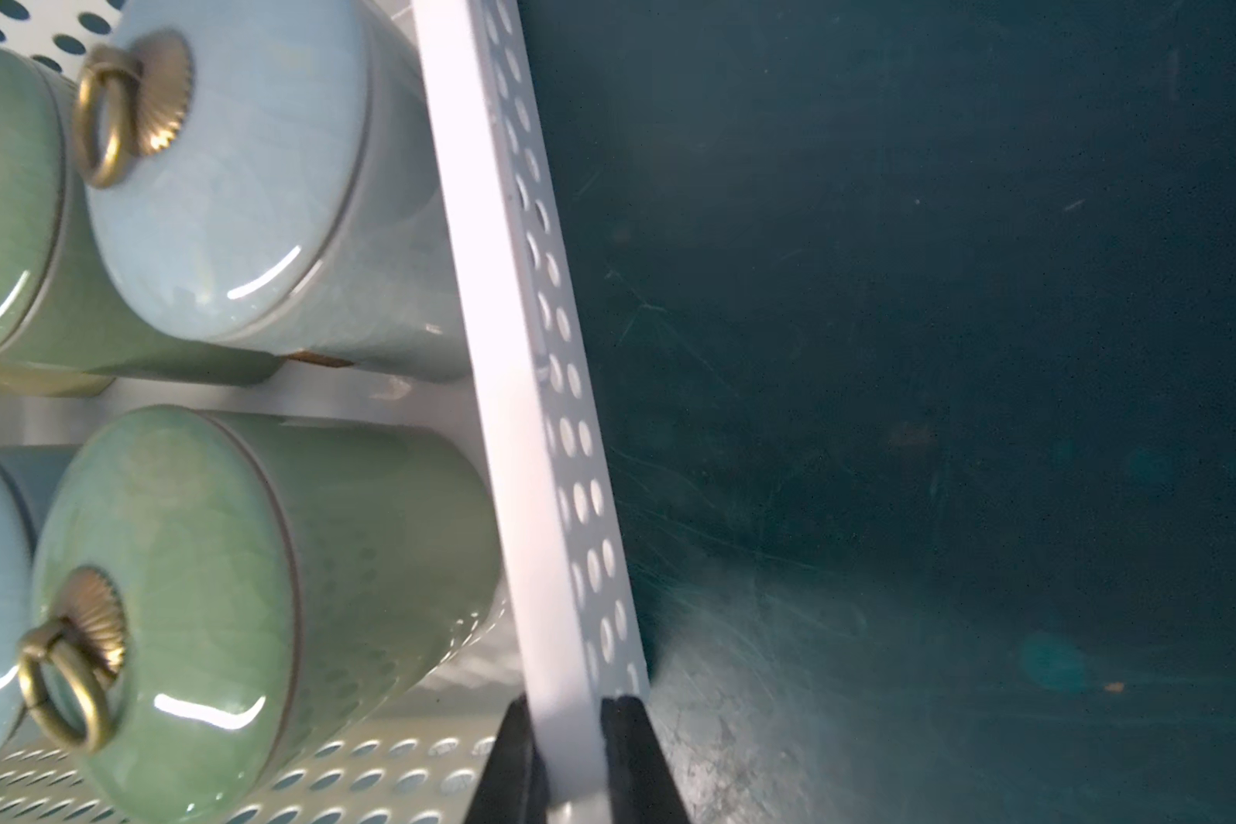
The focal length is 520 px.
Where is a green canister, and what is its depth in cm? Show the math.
Location: (267, 566)
Edge pixels: (131, 413), (344, 728)
Size in the image = √((344 − 131)² + (728 − 413)²) = 380 px
True size ≈ 7.9 cm
Distance from the camera = focal length × true size ÷ size in the image = 520 × 7.9 ÷ 380 = 10.8 cm
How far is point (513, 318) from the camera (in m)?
0.082
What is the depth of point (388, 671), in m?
0.127
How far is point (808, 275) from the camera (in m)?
0.142
